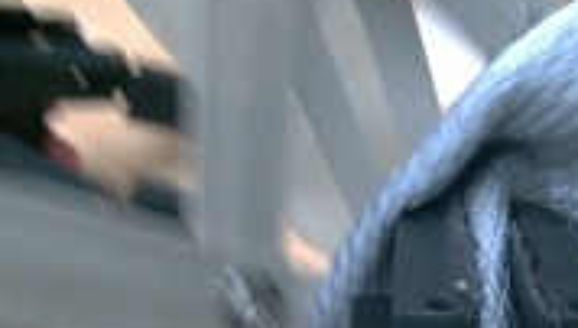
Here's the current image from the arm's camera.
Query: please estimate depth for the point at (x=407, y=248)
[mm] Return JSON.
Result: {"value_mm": 88}
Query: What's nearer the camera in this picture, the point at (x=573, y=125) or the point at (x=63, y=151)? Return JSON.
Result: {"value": "point at (x=573, y=125)"}
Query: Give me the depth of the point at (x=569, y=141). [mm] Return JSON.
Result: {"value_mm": 93}
